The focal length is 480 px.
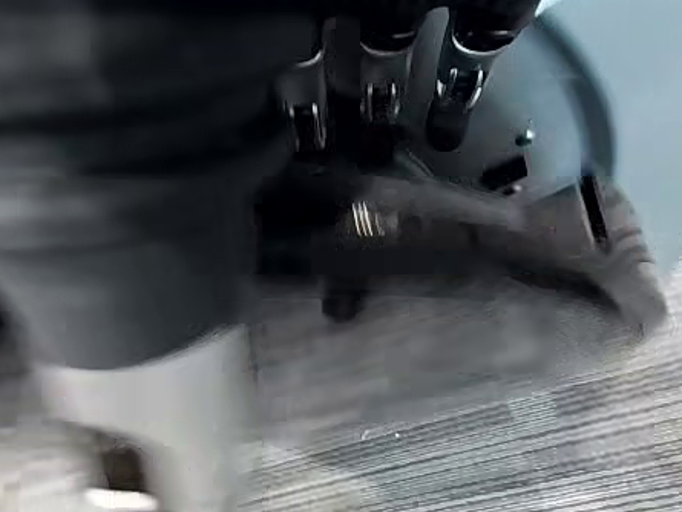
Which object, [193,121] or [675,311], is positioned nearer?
[193,121]

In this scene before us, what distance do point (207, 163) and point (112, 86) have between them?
0.01 meters

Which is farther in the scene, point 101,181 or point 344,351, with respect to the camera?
point 344,351

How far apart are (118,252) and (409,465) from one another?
62.7 cm

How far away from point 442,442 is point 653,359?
258 millimetres

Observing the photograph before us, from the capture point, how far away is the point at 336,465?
66.0 cm

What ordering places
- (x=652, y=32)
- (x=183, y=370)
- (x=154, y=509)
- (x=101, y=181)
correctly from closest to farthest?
(x=101, y=181) < (x=183, y=370) < (x=154, y=509) < (x=652, y=32)

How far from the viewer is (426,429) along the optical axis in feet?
2.03

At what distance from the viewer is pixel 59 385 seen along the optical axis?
79 mm

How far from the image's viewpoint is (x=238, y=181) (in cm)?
6.7

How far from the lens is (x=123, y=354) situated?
2.99 inches

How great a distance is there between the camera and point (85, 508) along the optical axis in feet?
2.78

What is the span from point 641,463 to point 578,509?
8.2 centimetres

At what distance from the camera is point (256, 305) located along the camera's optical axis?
15.2cm

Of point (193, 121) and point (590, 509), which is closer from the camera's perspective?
point (193, 121)

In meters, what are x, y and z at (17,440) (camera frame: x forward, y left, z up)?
(1.003, 0.680, -0.389)

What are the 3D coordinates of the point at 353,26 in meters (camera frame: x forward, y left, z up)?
(0.088, -0.002, 0.041)

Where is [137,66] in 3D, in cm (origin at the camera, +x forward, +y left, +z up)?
(4.8, 2.0, 1.8)

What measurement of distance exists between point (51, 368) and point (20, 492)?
1.14 meters

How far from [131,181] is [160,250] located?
11 millimetres

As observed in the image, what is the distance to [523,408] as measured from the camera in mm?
575

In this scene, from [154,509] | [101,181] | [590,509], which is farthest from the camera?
[590,509]

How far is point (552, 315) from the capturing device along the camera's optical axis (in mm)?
167
